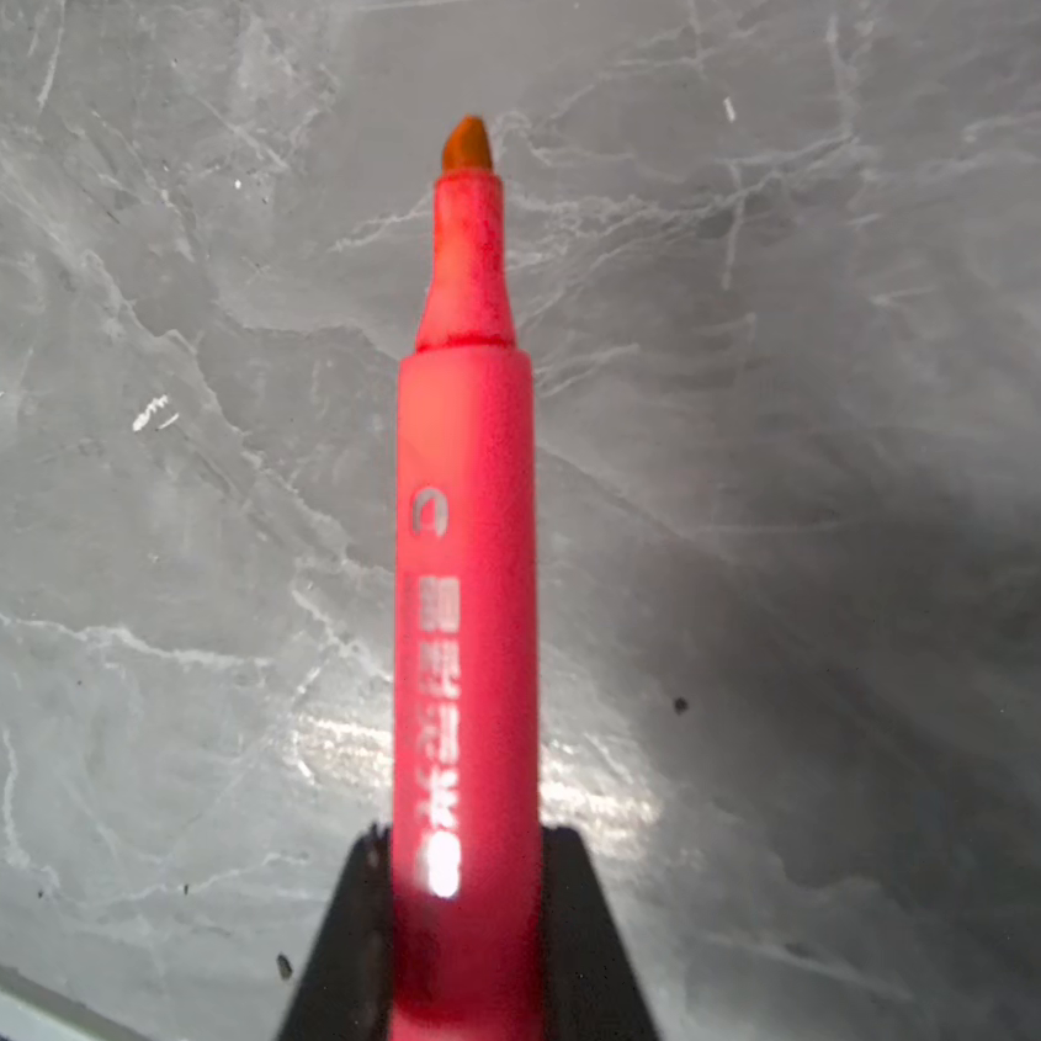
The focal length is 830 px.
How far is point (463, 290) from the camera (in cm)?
8.5
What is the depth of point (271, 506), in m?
0.17
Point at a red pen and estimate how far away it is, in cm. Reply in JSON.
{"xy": [463, 1035], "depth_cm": 6.7}
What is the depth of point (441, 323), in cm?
8.5
